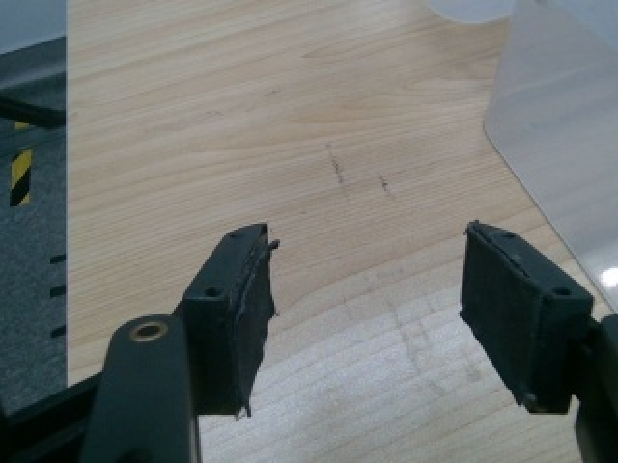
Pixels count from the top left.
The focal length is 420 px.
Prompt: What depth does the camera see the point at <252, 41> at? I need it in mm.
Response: Close to 394 millimetres.

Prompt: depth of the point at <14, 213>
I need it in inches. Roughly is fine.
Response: It's roughly 44 inches from the lens.

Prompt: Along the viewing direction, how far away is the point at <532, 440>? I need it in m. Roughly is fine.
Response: I'd estimate 0.18 metres.

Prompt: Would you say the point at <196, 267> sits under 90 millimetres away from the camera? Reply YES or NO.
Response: NO

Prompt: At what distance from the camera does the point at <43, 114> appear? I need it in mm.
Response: Maybe 1208 millimetres.

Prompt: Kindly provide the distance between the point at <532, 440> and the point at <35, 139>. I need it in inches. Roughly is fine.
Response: Approximately 59 inches.

